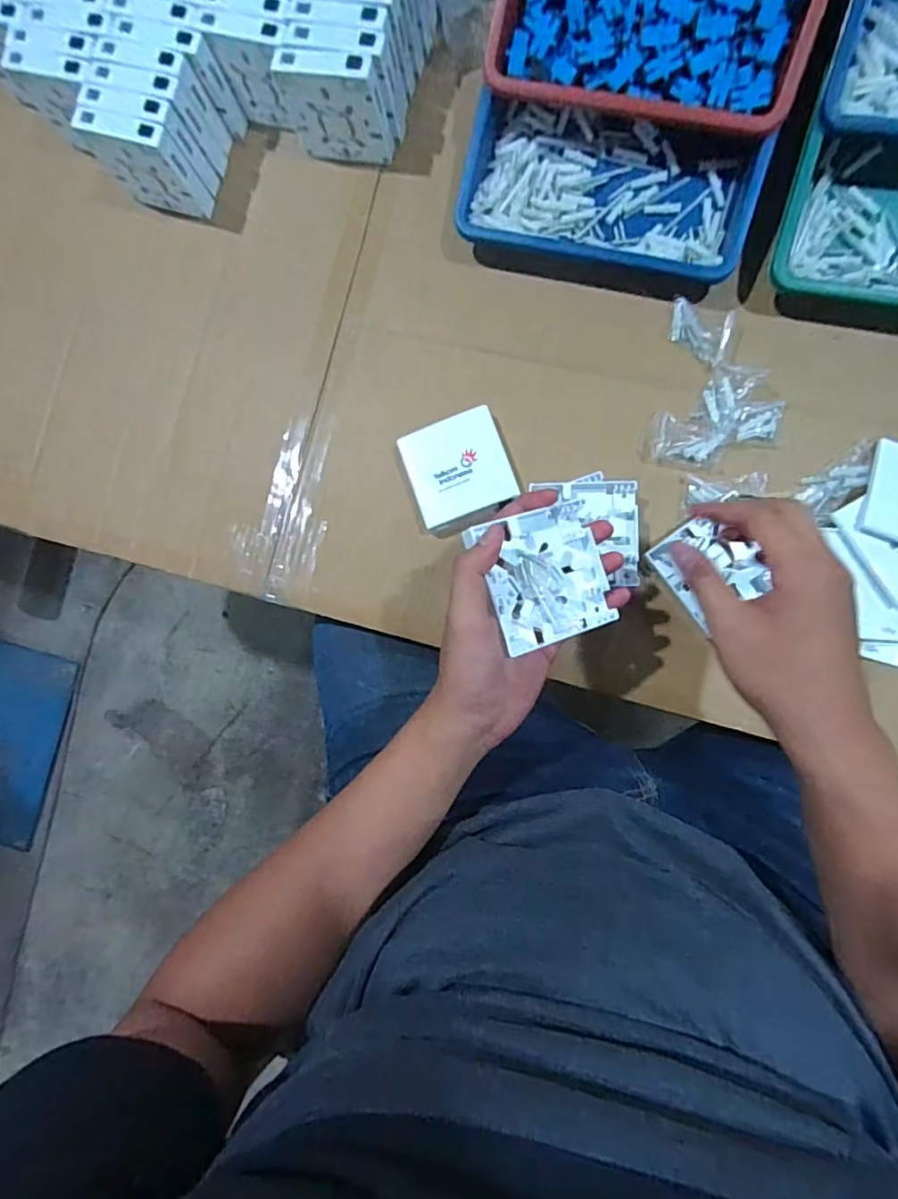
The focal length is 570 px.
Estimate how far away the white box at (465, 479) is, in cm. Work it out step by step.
Opposite edges: (439, 421), (479, 523)
Physical size ≈ 9.6 cm
Size in the image = √((479 - 439)² + (523 - 421)²) = 110 px
Distance = focal length × physical size / size in the image = 570 × 9.6 / 110 = 49.7 cm
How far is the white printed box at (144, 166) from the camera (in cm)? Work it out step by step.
Opposite edges: (78, 104), (205, 221)
Physical size ≈ 15.9 cm
Size in the image = √((205 - 78)² + (221 - 104)²) = 173 px
Distance = focal length × physical size / size in the image = 570 × 15.9 / 173 = 52.4 cm
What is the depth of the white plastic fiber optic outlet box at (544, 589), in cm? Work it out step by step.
Opposite edges: (526, 512), (566, 640)
Physical size ≈ 8.9 cm
Size in the image = √((566 - 526)² + (640 - 512)²) = 134 px
Distance = focal length × physical size / size in the image = 570 × 8.9 / 134 = 37.9 cm
